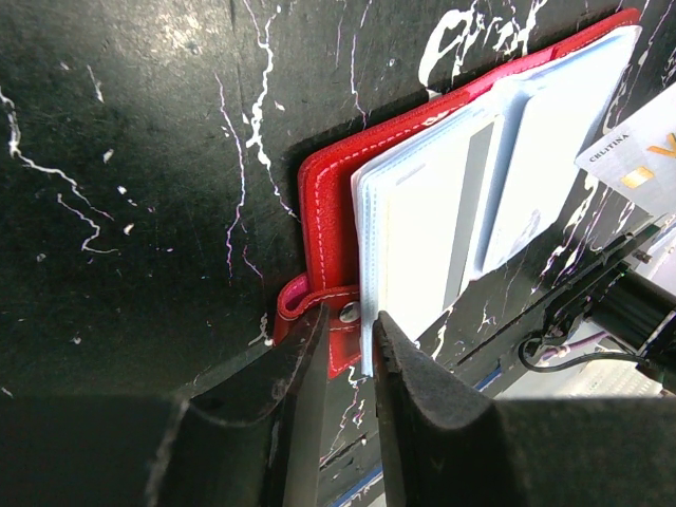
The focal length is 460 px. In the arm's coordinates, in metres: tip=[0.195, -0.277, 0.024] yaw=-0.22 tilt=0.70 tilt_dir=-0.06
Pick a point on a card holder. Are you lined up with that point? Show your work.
Card holder: pixel (326, 285)
Going straight down, the gripper lands at: (346, 312)
Error right in the image: about -0.005 m
Error up in the image: about 0.014 m
Image right, in the arm's axes = (cos(yaw), sin(yaw)) = (cos(-0.22), sin(-0.22)) = (0.976, -0.218)
Image up, in the arm's axes = (-sin(yaw), cos(yaw)) = (0.218, 0.976)
Move = error right * image right + error up * image up = -0.005 * (0.976, -0.218) + 0.014 * (0.218, 0.976) = (-0.002, 0.015) m
New position = tip + move = (0.195, -0.277) + (-0.002, 0.015) = (0.193, -0.262) m
Length of the move = sqrt((-0.002)^2 + 0.015^2) = 0.015 m
Lined up (within 0.02 m)? 0.015 < 0.02, so yes
